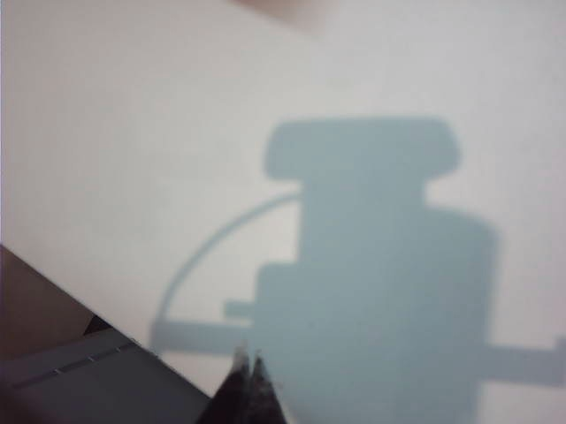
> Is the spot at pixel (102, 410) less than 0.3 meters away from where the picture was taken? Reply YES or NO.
NO.
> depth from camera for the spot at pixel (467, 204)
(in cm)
17.4
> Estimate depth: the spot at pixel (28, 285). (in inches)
44.1
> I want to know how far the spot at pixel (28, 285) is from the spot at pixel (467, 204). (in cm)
125.6
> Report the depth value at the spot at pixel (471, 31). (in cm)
17.4
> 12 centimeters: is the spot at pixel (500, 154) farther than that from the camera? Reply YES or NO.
YES.
